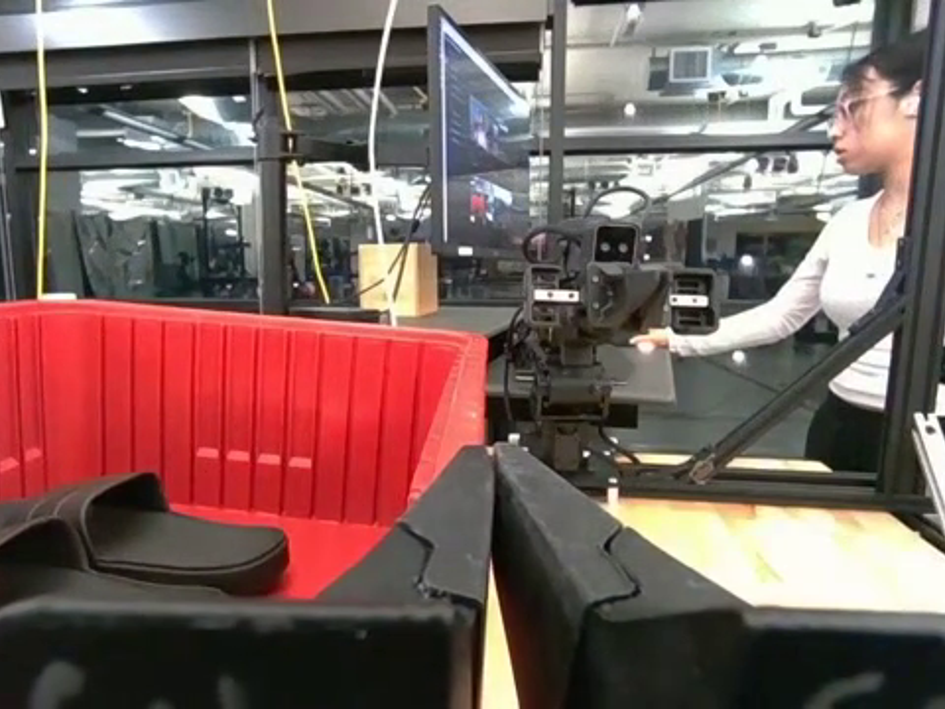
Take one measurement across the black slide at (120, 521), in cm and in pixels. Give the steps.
True size ~ 24.1 cm
Opposite edges: (16, 501), (288, 555)
Size in pixels = sqrt((288 - 16)**2 + (555 - 501)**2) = 277 px
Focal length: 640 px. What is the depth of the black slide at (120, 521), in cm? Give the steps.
Distance from the camera = focal length * true size / size in pixels = 640 * 24.1 / 277 = 55.7 cm
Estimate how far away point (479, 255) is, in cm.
117.7
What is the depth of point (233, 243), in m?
4.201
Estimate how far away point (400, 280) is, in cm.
138.8
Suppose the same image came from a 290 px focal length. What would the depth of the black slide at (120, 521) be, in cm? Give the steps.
Distance from the camera = focal length * true size / size in pixels = 290 * 24.1 / 277 = 25.2 cm
